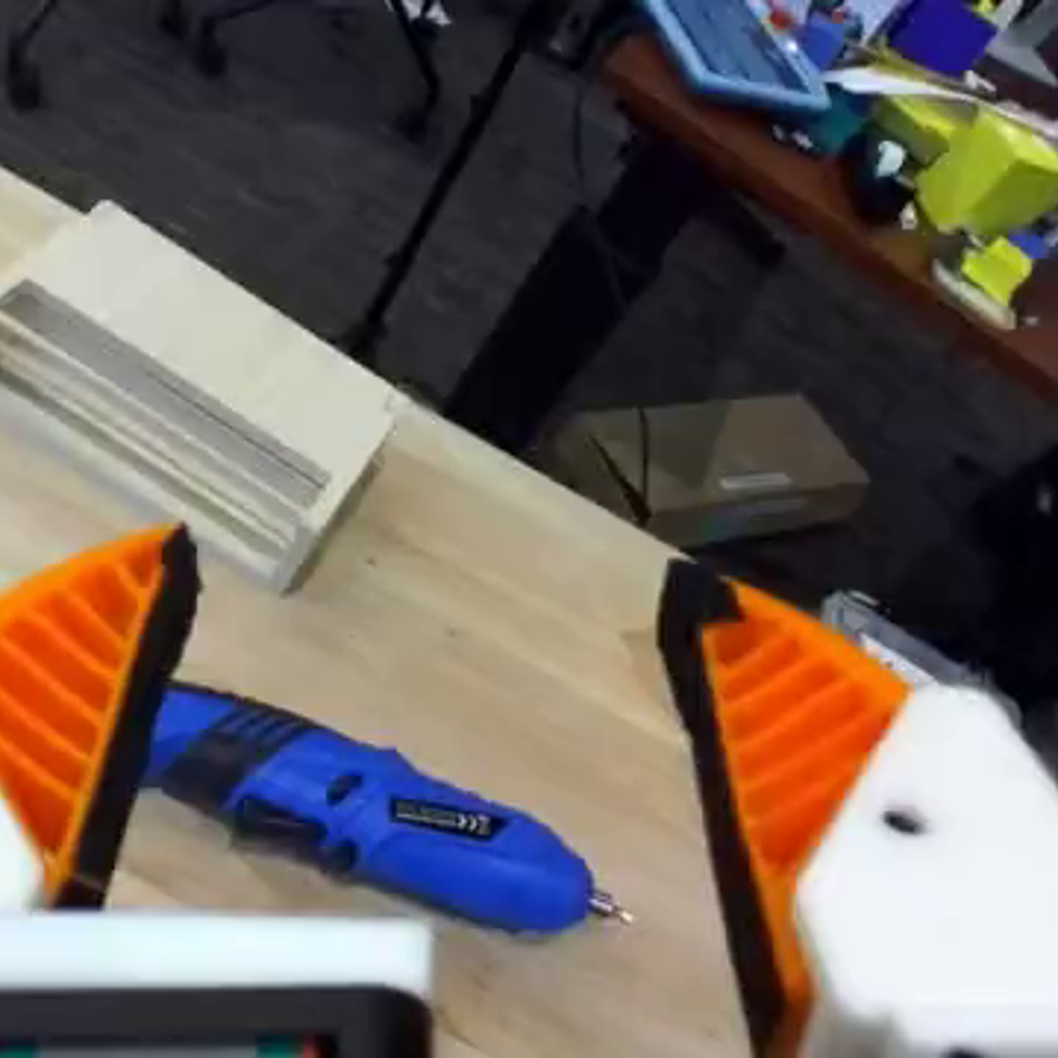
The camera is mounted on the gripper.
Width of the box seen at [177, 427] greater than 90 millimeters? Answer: Yes.
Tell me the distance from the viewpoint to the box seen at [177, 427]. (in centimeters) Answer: About 49.5 centimeters.
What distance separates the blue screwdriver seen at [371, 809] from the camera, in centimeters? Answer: About 41.3 centimeters.
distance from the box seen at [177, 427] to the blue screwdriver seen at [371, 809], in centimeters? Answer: About 19.7 centimeters.
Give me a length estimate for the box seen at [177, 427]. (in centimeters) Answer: About 18.7 centimeters.
